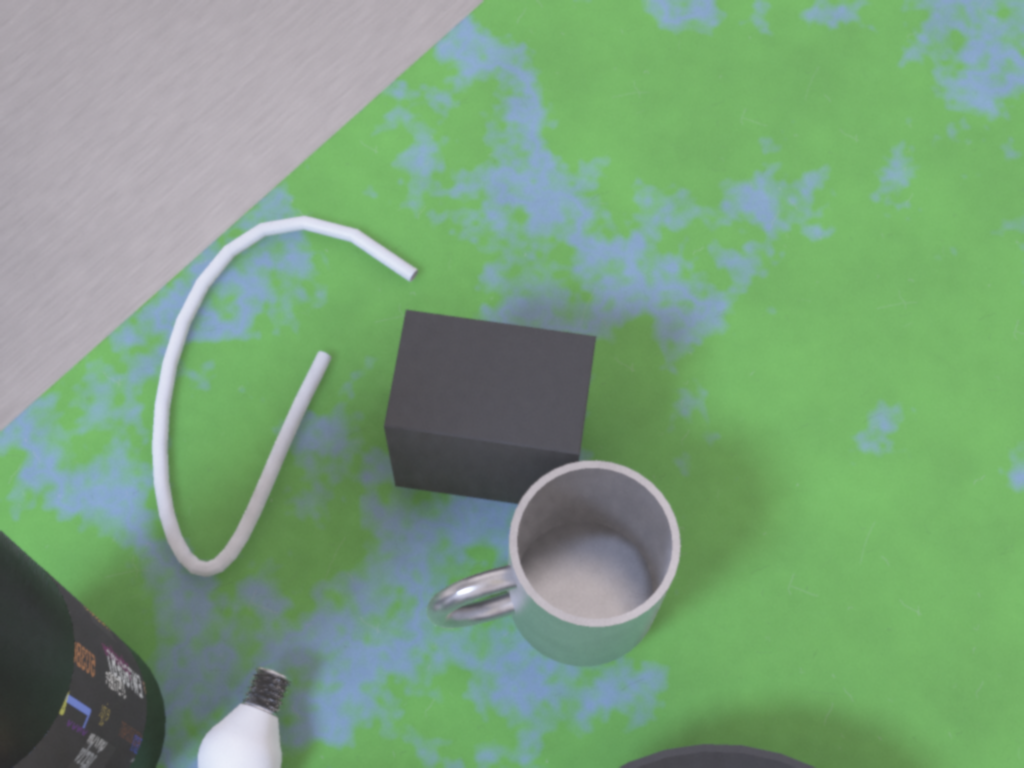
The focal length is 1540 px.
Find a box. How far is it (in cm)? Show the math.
Location: (485, 405)
Edge pixels: (389, 396), (583, 424)
Size in pixels = √((583 - 389)² + (424 - 396)²) = 196 px
Actual size ≈ 8.0 cm
Depth = focal length · actual size / size in pixels = 1540 · 8.0 / 196 = 62.9 cm
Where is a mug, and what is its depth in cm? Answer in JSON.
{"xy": [577, 566], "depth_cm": 68.2}
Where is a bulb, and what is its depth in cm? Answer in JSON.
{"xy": [249, 728], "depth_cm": 62.9}
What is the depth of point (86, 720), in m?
0.54
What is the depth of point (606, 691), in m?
0.67
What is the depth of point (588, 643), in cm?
62.3
